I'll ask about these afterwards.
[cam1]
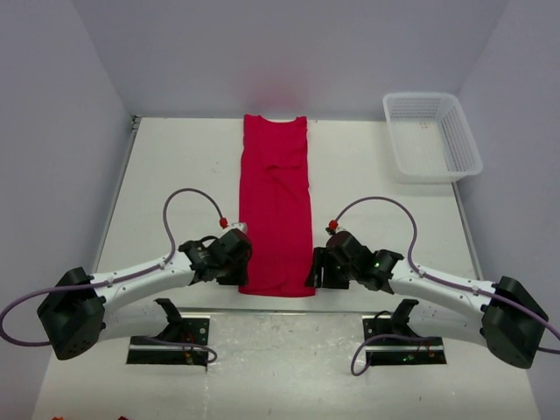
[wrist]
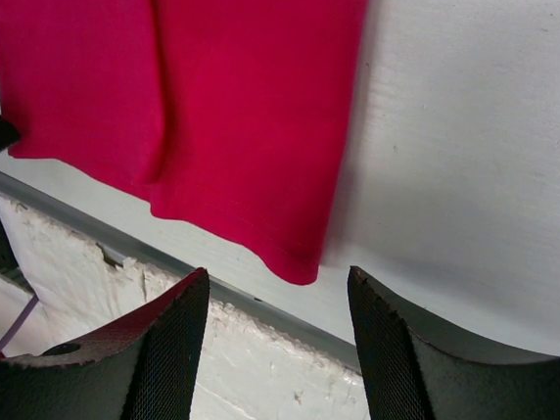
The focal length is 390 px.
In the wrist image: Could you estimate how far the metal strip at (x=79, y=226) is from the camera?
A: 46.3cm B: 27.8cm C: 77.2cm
B
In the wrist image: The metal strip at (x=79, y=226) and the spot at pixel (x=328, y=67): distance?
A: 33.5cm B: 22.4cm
B
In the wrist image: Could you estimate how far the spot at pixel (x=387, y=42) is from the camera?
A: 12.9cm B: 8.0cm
A
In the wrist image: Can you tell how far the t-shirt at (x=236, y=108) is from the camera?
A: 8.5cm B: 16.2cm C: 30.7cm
B
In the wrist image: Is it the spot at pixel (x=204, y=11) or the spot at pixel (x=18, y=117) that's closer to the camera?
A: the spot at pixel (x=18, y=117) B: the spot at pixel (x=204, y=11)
B
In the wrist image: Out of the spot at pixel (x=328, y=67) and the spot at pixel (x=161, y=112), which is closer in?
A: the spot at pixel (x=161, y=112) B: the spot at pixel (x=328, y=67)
B
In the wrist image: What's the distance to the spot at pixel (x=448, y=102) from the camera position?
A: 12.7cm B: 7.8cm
A
